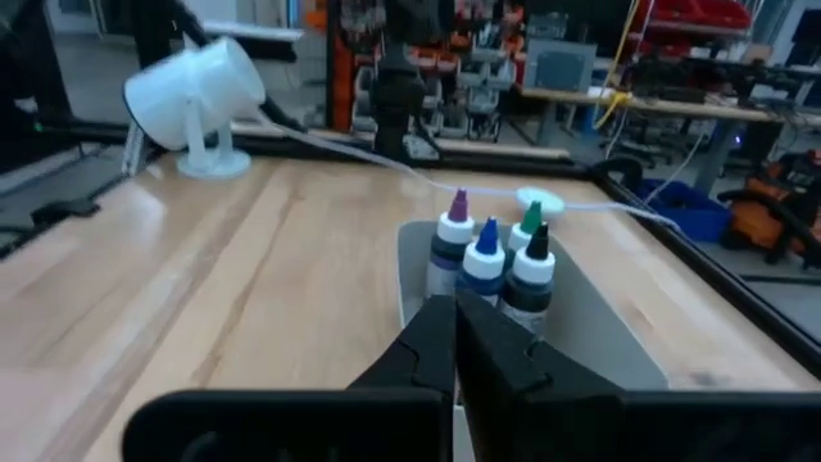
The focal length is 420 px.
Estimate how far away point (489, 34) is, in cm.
199.5
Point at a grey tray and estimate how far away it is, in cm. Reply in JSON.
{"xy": [588, 333], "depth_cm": 29.7}
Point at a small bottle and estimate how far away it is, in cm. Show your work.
Position in the image: (529, 280)
Edge pixels: (507, 273), (552, 282)
Size in the image = √((552 − 507)² + (282 − 273)²) = 46 px
True size ≈ 3.0 cm
Depth = focal length × true size / size in the image = 420 × 3.0 / 46 = 27.4 cm
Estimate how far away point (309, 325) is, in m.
0.35
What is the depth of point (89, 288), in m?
0.36
